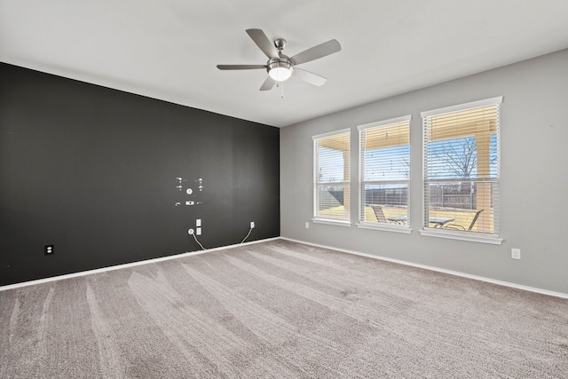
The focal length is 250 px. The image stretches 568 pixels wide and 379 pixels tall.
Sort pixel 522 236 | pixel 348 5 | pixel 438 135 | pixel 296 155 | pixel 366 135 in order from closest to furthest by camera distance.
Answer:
1. pixel 348 5
2. pixel 522 236
3. pixel 438 135
4. pixel 366 135
5. pixel 296 155

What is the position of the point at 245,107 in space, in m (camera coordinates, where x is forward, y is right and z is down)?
(4.58, -0.71, -1.50)

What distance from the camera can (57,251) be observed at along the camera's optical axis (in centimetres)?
326

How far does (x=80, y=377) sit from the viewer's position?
1.57m

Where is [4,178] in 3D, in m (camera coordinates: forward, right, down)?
(2.96, -3.31, -0.13)

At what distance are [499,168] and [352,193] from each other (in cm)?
207

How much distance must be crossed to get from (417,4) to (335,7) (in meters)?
0.67

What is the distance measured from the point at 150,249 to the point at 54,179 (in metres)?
1.59

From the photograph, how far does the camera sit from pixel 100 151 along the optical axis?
3.62 m

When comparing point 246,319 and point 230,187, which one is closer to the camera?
point 246,319

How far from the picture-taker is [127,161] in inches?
152

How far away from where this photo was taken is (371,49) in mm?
2684

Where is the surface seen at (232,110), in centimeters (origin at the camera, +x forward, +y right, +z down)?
(475, -99, -150)

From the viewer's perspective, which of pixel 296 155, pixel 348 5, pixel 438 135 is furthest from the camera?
pixel 296 155

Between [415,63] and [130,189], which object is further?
[130,189]

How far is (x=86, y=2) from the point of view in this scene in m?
2.02

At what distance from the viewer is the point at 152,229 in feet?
13.3

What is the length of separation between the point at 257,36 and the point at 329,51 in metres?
0.64

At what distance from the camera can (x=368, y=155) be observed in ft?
14.4

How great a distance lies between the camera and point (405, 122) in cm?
391

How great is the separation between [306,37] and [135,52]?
1880 mm

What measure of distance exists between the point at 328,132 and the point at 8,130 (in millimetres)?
4649

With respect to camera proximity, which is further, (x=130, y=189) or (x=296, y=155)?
(x=296, y=155)
